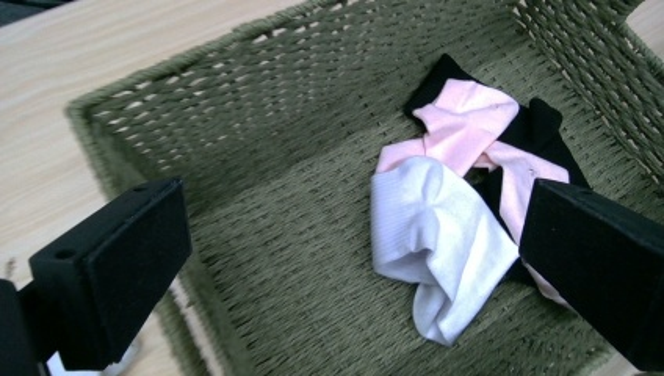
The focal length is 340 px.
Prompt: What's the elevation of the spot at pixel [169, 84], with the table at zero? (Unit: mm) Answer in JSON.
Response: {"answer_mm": 107}

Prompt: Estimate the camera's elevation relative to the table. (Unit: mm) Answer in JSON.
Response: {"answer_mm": 277}

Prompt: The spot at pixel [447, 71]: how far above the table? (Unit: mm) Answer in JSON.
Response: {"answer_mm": 20}

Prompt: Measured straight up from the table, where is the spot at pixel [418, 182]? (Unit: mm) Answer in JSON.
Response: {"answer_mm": 40}

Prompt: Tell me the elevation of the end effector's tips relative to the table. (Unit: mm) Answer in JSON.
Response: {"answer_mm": 171}

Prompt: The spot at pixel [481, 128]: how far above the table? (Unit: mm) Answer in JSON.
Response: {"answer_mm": 29}

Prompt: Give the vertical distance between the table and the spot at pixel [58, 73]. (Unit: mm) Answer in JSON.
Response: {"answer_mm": 0}

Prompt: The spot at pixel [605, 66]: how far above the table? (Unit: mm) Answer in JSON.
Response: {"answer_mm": 45}

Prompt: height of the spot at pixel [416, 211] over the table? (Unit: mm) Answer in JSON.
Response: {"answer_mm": 45}

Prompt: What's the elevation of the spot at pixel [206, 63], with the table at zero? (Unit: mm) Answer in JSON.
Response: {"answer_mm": 111}

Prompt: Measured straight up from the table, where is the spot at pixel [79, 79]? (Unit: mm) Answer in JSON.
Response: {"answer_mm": 0}

